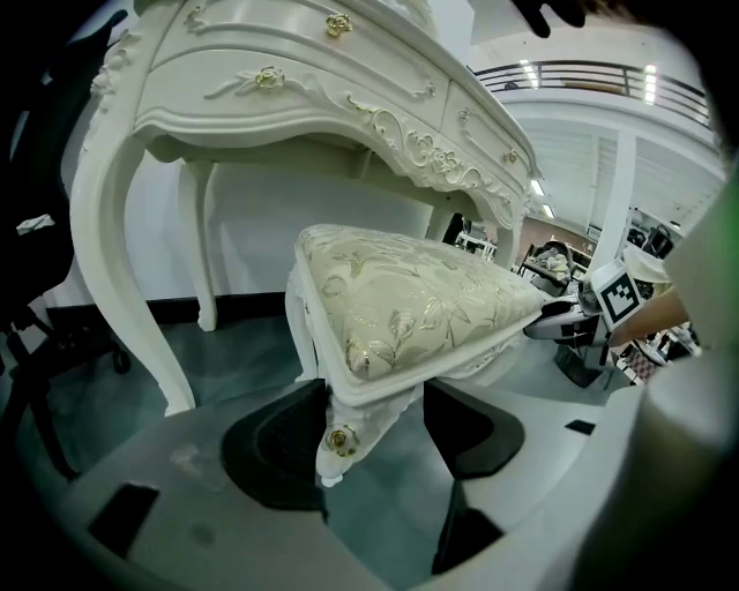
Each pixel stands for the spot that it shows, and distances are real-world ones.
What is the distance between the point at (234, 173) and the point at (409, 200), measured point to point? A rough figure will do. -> about 65 cm
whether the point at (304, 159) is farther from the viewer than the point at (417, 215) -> nope
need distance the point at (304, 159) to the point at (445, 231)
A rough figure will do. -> about 65 cm
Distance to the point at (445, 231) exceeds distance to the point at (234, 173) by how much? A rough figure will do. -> about 39 cm
